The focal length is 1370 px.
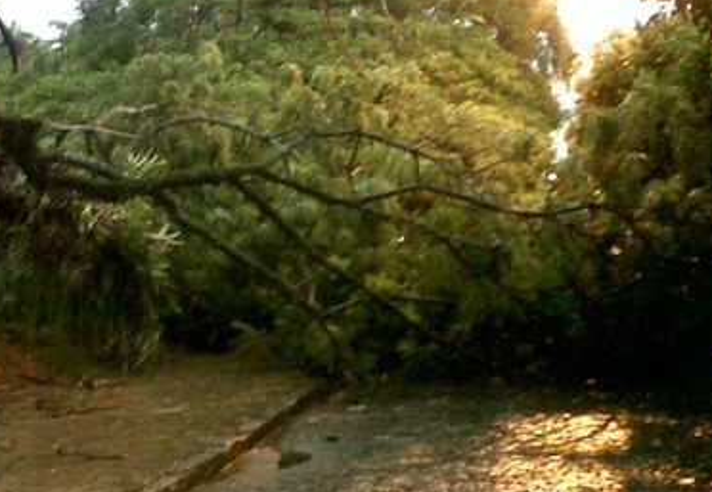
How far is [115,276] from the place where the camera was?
1534 centimetres

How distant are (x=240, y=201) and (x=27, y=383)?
154 inches

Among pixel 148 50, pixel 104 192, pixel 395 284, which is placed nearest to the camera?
pixel 104 192

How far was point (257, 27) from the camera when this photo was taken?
85.0ft

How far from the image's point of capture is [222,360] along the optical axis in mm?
18313

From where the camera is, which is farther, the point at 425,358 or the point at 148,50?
the point at 148,50

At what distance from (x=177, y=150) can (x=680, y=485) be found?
932 centimetres

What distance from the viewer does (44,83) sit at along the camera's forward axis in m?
24.0

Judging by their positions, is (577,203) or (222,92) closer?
(577,203)

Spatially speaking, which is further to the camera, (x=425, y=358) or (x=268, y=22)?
(x=268, y=22)

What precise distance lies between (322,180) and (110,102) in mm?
4001

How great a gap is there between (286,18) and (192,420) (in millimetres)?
13819

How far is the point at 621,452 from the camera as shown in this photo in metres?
11.6

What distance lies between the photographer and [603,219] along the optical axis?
54.2 feet

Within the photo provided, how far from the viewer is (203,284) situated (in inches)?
702

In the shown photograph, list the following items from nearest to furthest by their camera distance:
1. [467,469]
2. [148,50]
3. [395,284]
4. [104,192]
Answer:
[467,469] < [104,192] < [395,284] < [148,50]

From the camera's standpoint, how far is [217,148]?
57.8ft

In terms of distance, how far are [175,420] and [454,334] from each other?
14.8 ft

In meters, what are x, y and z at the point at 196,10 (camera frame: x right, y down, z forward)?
(-2.88, -4.24, 24.54)

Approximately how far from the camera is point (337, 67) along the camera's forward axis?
19.1m

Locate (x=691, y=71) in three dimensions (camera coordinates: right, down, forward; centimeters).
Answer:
(470, -244, 1929)

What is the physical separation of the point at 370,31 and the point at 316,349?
1063cm

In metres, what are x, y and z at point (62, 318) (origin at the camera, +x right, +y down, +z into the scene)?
(-3.33, 0.82, 15.49)
